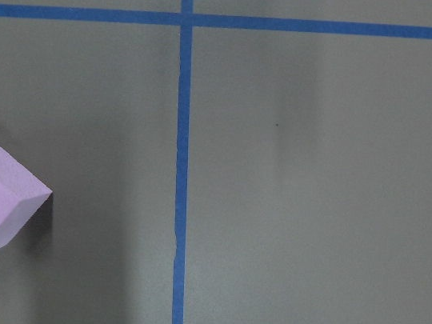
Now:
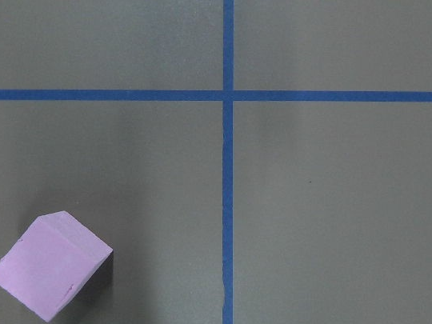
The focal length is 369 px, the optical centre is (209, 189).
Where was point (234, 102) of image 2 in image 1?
[194, 28]
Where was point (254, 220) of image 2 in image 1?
[212, 164]
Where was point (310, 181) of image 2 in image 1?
[276, 123]
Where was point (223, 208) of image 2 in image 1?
[177, 150]
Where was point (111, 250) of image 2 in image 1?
[50, 191]
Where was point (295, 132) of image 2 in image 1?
[262, 66]
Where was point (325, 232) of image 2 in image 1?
[290, 181]
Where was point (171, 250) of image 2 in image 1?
[118, 195]
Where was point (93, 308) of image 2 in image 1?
[30, 255]
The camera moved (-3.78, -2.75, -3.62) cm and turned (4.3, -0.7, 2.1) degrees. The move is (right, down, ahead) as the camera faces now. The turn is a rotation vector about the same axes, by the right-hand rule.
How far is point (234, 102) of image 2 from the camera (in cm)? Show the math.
Match in image 1: (194, 28)
Lens distortion: small
With the camera's turn undone = (194, 28) rotated by (-4.3, 0.7, -2.1) degrees = (194, 61)
Parallax in y = 61 - 102 = -41 px
Pixels from centre = 61 - 189 = -128 px
Depth = (focal length * move down - pixels from centre * move ahead) / parallax = (369 * (-2.75) - (-128) * (-3.62)) / (-41) = (-1014.75 - 463.36) / (-41) = -1478.11 / (-41) = 36.1 cm
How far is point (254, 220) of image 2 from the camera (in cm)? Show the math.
Match in image 1: (212, 164)
Lens distortion: small
With the camera's turn undone = (212, 164) rotated by (-4.3, 0.7, -2.1) degrees = (216, 192)
Parallax in x = 216 - 254 = -38 px
Pixels from centre = 216 - 209 = 7 px
Depth = (focal length * move right - pixels from centre * move ahead) / parallax = (369 * (-3.78) - 7 * (-3.62)) / (-38) = (-1394.82 - (-25.34)) / (-38) = -1369.48 / (-38) = 36.0 cm
